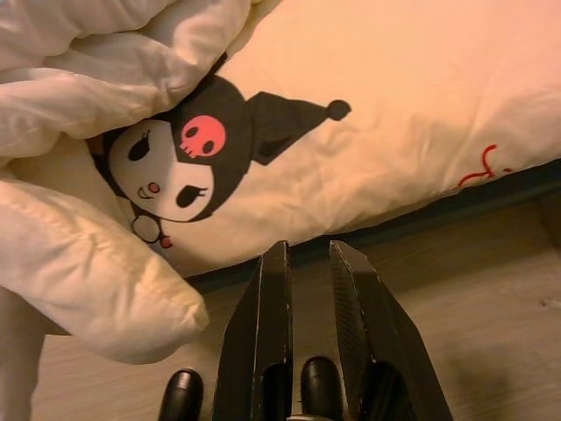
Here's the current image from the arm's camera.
Which one is closer up, the point at column 245, row 44 or the point at column 488, row 60?
Answer: the point at column 488, row 60
Which one is closer up, the point at column 415, row 48 or the point at column 66, row 60?
Answer: the point at column 66, row 60
I want to know how far the point at column 399, row 210 is from the camera. Round it.
Answer: roughly 33 cm
How far back from the lens is the point at column 280, row 145? Round it.
Answer: roughly 30 cm
please estimate depth for the point at column 303, row 36
Round it.
Answer: roughly 33 cm
